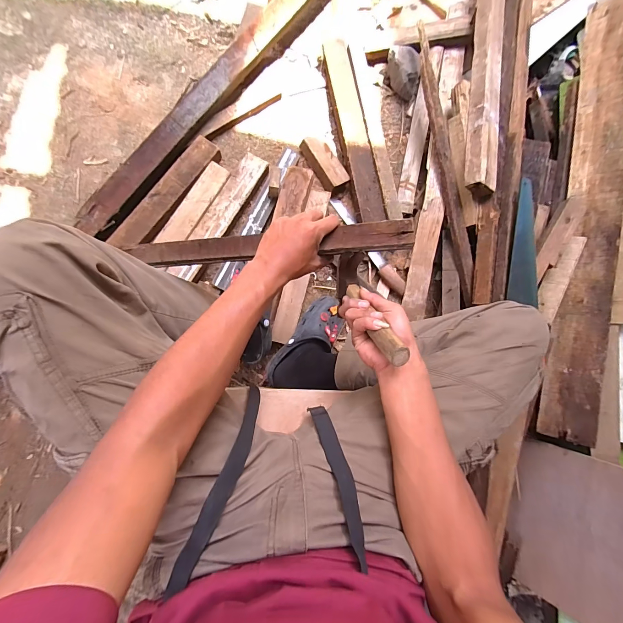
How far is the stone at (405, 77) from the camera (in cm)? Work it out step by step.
Edge pixels: (404, 45), (402, 100)
Real size ≈ 15.0 cm
Apparent size = √((404 − 402)² + (100 − 45)²) = 55 px
Focal length ≈ 320 px
Depth = focal length × real size ÷ apparent size = 320 × 15.0 ÷ 55 = 87.3 cm
